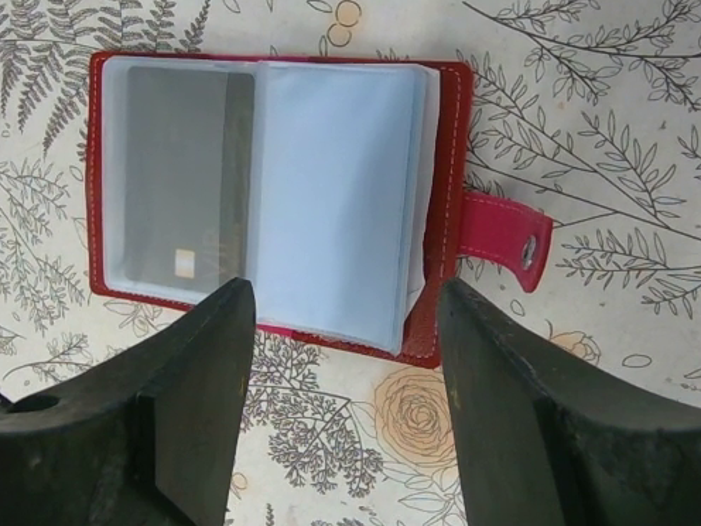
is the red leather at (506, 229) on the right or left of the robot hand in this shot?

Right.

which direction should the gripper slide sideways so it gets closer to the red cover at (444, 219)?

Right.

